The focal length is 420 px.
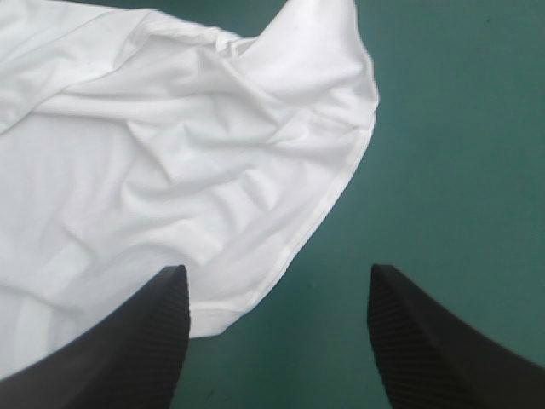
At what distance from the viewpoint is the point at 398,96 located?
36.8cm

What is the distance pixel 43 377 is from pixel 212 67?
0.306 meters

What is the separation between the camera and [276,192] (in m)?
0.344

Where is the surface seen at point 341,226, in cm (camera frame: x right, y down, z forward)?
(5.8, 3.4, 34.6)

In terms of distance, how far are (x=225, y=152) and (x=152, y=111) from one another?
7.0 centimetres

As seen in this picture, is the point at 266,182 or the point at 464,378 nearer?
the point at 464,378

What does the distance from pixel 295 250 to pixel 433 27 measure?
9.28 inches

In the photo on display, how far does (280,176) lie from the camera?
347mm

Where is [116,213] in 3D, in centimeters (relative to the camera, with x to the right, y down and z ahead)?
(-12.0, 2.2, 32.8)

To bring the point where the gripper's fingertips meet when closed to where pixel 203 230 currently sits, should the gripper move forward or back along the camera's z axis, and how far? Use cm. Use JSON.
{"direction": "forward", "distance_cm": 21.1}

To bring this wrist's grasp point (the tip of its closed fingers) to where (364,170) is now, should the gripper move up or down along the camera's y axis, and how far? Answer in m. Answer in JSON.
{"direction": "up", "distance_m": 0.044}

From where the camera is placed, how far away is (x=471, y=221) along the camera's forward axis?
1.139 feet

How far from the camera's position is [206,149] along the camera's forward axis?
0.346m

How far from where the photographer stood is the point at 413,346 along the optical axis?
89 millimetres

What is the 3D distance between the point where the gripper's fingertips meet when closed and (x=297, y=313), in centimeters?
22.4

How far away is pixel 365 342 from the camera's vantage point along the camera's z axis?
330 millimetres

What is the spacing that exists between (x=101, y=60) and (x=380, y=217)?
268 millimetres

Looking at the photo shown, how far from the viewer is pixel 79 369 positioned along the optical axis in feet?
0.232

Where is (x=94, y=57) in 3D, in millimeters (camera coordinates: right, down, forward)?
(-148, -107, 356)

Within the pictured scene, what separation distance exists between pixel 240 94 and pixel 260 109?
0.021 m

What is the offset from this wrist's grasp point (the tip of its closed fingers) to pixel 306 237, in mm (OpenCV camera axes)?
(27, 11, 220)

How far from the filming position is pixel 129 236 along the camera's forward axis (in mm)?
328

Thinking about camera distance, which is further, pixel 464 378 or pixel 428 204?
pixel 428 204

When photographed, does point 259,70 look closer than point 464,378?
No

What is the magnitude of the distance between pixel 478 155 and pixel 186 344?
32.0 cm
